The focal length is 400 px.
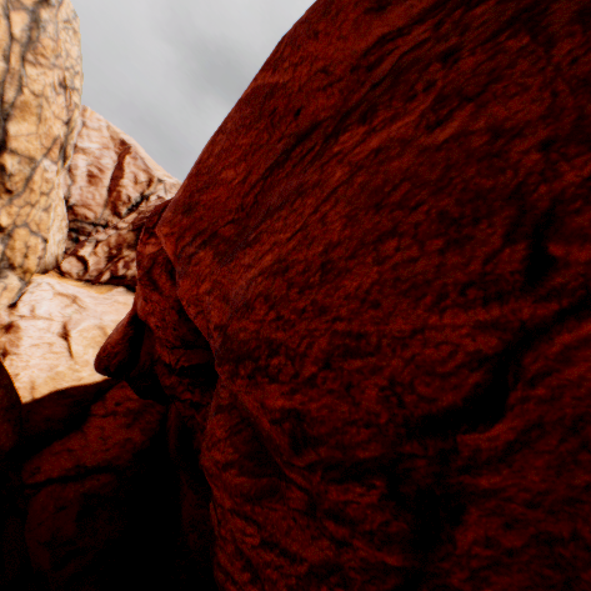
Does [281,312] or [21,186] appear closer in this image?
[281,312]

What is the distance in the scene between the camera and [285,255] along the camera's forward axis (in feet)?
12.6

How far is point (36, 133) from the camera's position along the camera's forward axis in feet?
64.5

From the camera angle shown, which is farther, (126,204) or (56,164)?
(126,204)

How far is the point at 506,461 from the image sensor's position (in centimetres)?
270

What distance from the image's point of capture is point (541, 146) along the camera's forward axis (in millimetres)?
2906

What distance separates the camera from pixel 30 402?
61.1ft

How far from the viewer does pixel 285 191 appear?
4.32 meters

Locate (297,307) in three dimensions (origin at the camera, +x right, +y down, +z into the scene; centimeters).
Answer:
(2, 11, 359)

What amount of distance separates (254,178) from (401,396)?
3274mm

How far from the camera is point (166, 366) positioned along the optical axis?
11.6 metres

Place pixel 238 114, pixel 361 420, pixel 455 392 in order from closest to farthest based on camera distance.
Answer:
pixel 455 392 → pixel 361 420 → pixel 238 114

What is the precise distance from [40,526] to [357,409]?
18.6 metres

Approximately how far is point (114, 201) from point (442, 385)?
38797 millimetres

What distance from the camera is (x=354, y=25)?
14.6ft

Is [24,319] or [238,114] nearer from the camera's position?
[238,114]

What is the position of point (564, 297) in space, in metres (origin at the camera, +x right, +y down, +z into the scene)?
(1.68, 0.02, 2.57)

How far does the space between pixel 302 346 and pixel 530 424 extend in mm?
1724

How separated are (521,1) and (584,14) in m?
0.70

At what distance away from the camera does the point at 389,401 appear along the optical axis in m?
3.06

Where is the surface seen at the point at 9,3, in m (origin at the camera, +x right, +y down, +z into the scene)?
(-12.27, -12.51, 16.91)

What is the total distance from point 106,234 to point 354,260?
29.4 meters

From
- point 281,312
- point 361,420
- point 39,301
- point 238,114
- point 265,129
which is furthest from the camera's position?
point 39,301
